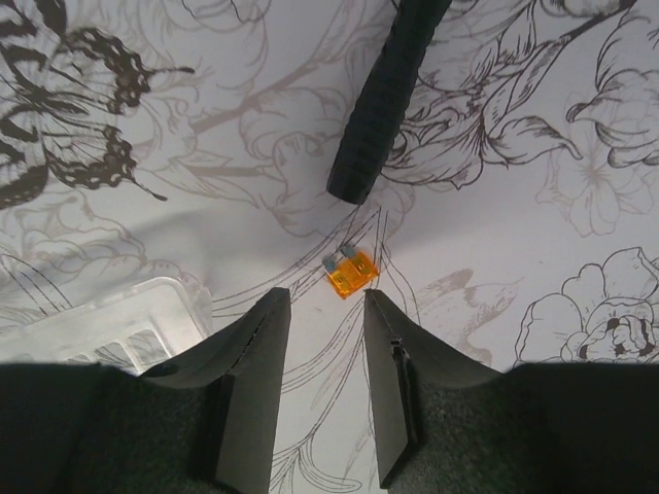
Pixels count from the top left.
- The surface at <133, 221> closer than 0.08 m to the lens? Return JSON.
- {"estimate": false}
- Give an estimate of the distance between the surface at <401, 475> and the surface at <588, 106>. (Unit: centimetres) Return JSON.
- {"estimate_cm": 15.1}
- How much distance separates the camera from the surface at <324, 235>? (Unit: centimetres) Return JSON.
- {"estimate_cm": 15.9}
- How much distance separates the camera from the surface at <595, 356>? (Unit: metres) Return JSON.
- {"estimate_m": 0.199}
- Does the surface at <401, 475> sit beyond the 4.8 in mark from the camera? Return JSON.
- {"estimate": false}
